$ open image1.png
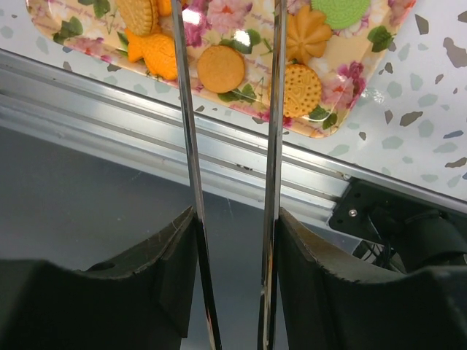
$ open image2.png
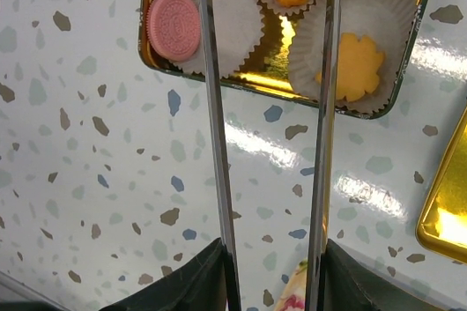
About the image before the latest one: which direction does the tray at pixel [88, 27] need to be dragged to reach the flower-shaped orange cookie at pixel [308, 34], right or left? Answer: right
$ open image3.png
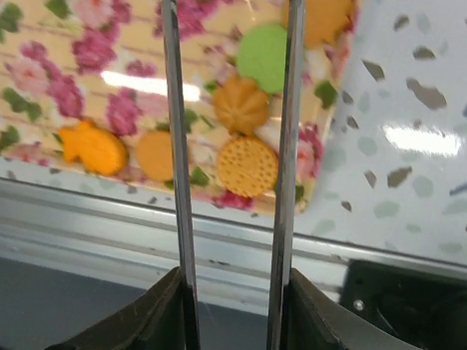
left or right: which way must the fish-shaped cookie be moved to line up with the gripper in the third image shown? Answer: right
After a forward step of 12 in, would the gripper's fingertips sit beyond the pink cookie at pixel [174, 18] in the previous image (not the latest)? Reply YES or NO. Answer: YES
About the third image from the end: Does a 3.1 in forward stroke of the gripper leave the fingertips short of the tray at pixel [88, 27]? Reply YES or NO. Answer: YES
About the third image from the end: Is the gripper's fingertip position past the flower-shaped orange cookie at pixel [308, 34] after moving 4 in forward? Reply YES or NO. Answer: NO
